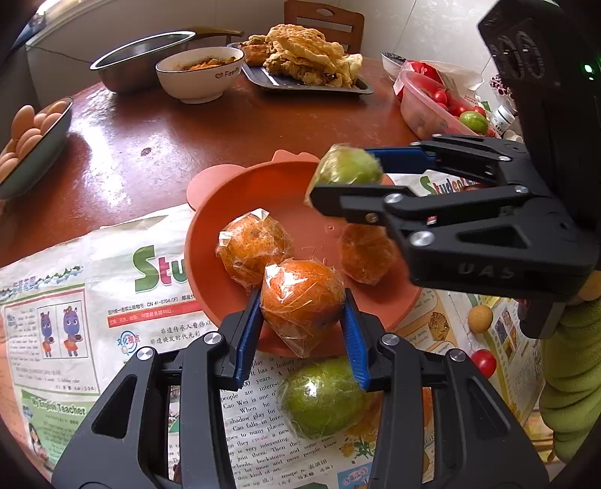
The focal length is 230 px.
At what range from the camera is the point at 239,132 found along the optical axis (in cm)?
21.6

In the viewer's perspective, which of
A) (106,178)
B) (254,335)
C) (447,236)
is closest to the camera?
(447,236)

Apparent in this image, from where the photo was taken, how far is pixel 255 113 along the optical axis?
240mm

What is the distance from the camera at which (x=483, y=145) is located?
103 millimetres

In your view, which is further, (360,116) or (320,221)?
(360,116)

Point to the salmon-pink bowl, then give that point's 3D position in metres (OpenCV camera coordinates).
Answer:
(293, 188), at (-0.005, -0.040, 0.173)

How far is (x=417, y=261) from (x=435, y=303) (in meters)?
0.128

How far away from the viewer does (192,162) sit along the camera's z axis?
7.31 inches

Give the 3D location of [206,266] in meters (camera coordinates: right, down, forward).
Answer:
(-0.053, 0.014, 0.123)

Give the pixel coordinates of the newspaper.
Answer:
(75, 286)

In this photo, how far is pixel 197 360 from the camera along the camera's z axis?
6.4 centimetres

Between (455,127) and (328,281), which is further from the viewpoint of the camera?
(455,127)

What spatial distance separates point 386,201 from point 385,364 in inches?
2.42

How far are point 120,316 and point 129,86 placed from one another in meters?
0.330

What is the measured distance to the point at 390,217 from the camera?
0.086 metres

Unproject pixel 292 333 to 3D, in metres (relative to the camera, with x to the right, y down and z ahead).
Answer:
(-0.004, 0.041, 0.096)

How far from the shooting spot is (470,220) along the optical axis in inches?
2.86

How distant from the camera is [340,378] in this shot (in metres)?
0.092

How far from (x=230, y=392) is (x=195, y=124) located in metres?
0.252
